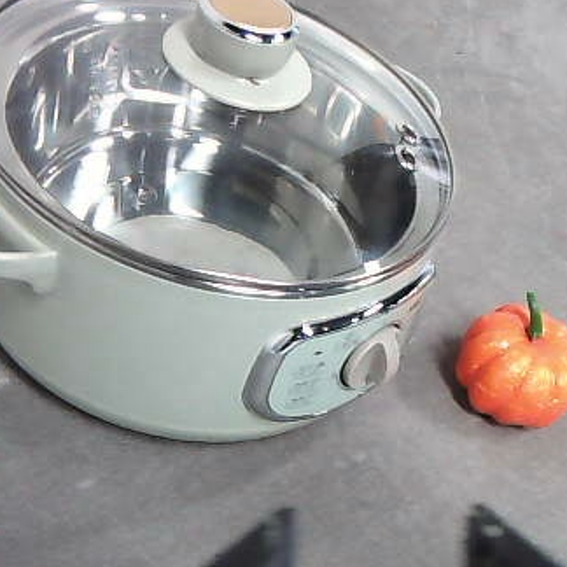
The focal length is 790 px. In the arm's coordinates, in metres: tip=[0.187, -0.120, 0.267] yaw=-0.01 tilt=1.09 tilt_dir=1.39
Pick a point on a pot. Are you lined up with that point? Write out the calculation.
Pot: pixel (126, 345)
Where the gripper would land if lowered vertically: below the image
Offset right in the image: about -0.066 m
Offset up in the image: about 0.176 m
Image right, in the arm's axes = (cos(yaw), sin(yaw)) = (cos(-0.01), sin(-0.01)) = (1.000, -0.010)
Image up, in the arm's axes = (-sin(yaw), cos(yaw)) = (0.010, 1.000)
Move = offset right * image right + offset up * image up = -0.066 * (1.000, -0.010) + 0.176 * (0.010, 1.000) = (-0.064, 0.177) m
Target = tip + move = (0.187, -0.120) + (-0.064, 0.177) = (0.123, 0.057) m
Length of the move = sqrt((-0.064)^2 + 0.177^2) = 0.188 m
Lined up (within 0.02 m)? 0.188 >= 0.02, so no
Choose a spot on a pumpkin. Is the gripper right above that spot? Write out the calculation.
Pumpkin: pixel (522, 366)
Where the gripper would land if lowered vertically: below the image
Offset right in the image: about 0.155 m
Offset up in the image: about 0.250 m
Image right, in the arm's axes = (cos(yaw), sin(yaw)) = (cos(-0.01), sin(-0.01)) = (1.000, -0.010)
Image up, in the arm's axes = (-sin(yaw), cos(yaw)) = (0.010, 1.000)
Move = offset right * image right + offset up * image up = 0.155 * (1.000, -0.010) + 0.250 * (0.010, 1.000) = (0.158, 0.248) m
Target = tip + move = (0.187, -0.120) + (0.158, 0.248) = (0.345, 0.128) m
Length of the move = sqrt(0.158^2 + 0.248^2) = 0.294 m
Lined up (within 0.02 m)? 0.294 >= 0.02, so no
